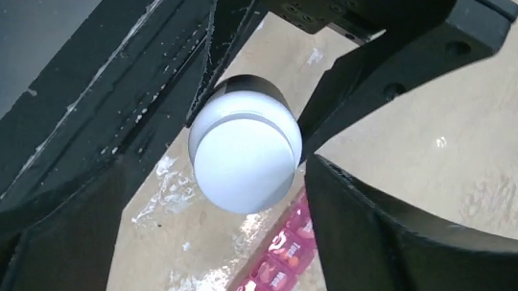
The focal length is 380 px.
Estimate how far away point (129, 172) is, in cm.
38.0
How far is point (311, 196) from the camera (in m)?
0.139
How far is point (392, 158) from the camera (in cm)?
39.5
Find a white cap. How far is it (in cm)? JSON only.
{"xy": [246, 140], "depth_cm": 14.0}
